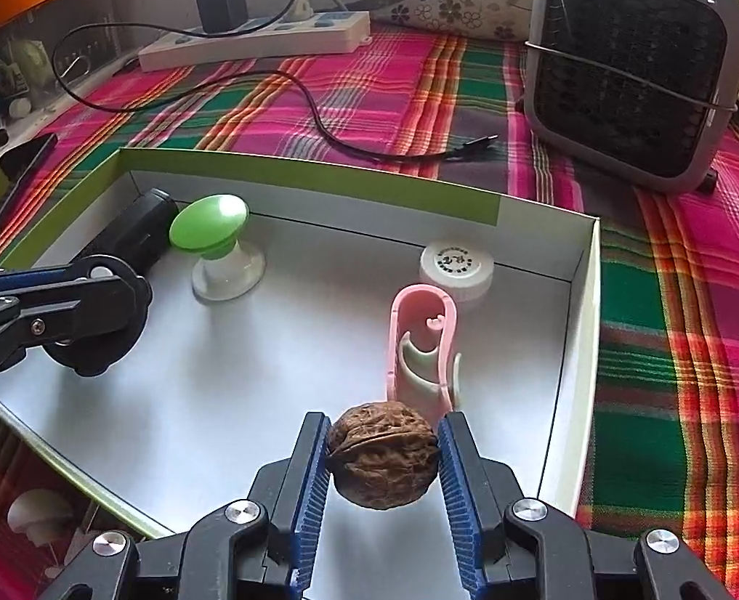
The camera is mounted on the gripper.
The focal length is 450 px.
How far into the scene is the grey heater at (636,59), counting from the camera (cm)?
Approx. 16.7 cm

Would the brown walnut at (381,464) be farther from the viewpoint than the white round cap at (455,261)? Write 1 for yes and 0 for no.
0

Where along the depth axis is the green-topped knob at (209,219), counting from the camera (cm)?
Approx. 16.5 cm

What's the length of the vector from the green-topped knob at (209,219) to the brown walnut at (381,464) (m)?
Approx. 0.116 m

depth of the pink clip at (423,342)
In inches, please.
Approx. 5.6 in

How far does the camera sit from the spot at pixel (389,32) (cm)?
Approx. 40.8 cm

